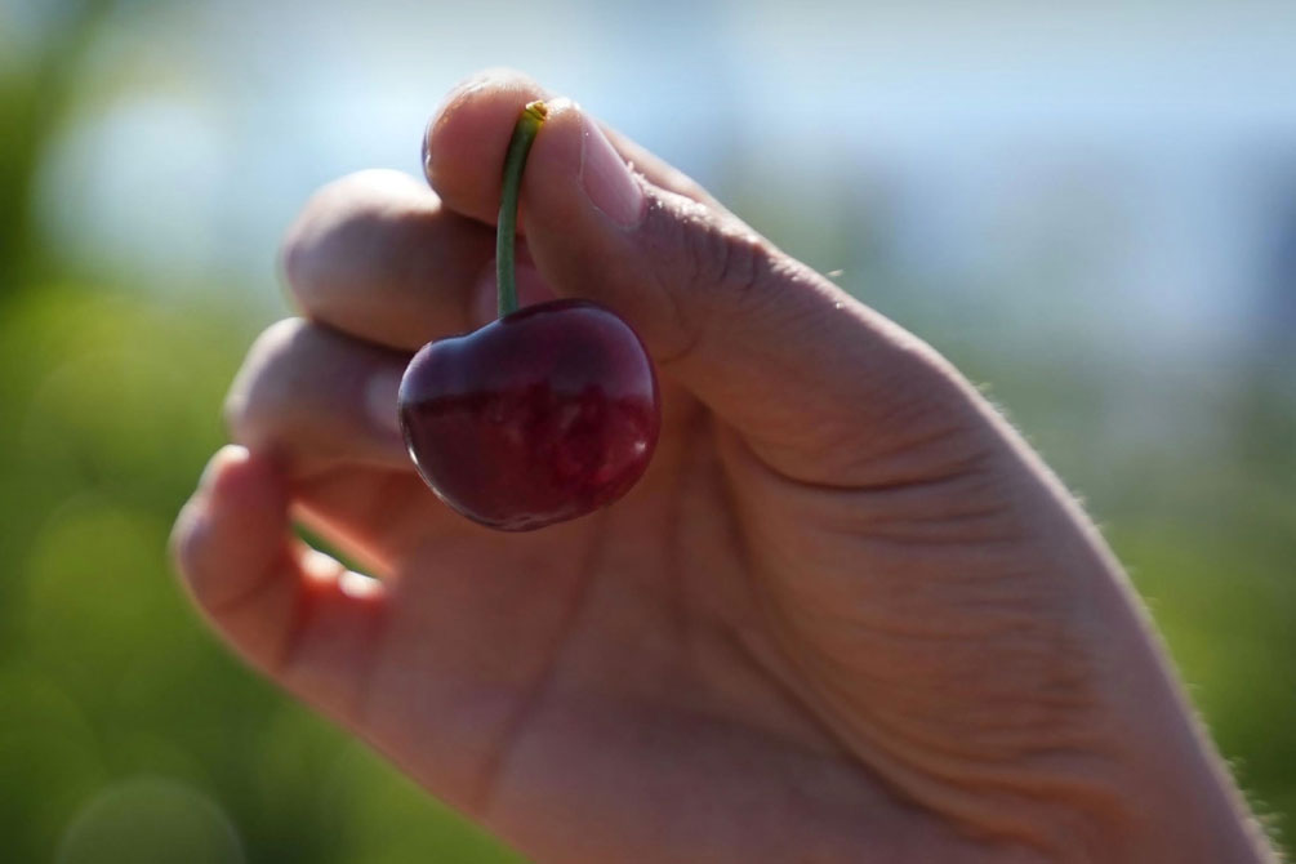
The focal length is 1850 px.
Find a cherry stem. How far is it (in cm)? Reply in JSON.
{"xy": [511, 205], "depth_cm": 18.1}
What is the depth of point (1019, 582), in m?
0.21
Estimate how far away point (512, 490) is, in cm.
17.4
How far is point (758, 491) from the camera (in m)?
0.21
